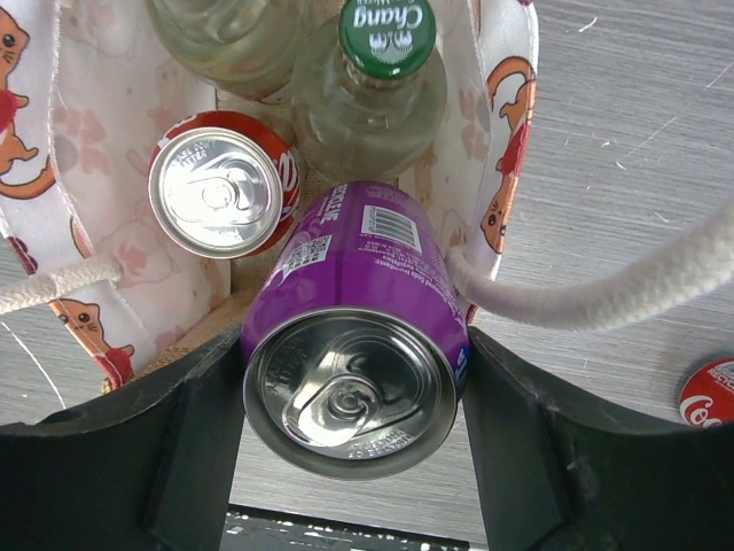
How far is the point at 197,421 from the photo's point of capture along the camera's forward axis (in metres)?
0.101

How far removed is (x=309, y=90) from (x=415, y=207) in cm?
6.2

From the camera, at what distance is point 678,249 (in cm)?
6.8

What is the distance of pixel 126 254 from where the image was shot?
0.683ft

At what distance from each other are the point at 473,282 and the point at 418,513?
0.955 feet

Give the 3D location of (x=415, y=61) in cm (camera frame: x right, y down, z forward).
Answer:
(1.7, -6.6, 13.6)

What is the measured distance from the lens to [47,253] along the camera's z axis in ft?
0.576

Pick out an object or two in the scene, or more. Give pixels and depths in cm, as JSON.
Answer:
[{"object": "red can", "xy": [224, 189], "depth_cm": 18.3}, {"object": "green cap", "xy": [387, 39], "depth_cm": 13.3}, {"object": "purple beverage can", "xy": [357, 311], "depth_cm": 10.8}]

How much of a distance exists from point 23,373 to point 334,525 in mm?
270

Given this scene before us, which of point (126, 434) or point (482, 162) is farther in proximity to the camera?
point (482, 162)

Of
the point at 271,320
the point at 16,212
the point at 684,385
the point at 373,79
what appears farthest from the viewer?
the point at 684,385

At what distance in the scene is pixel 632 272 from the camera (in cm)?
7.6

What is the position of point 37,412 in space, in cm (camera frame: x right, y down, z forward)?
(-24.9, 10.1, 34.3)

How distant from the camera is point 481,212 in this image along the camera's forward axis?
16.7 centimetres

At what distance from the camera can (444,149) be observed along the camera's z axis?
21.8 cm

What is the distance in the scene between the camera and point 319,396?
11.7 cm

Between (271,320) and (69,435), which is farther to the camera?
(271,320)

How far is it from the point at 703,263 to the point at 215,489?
4.44 inches
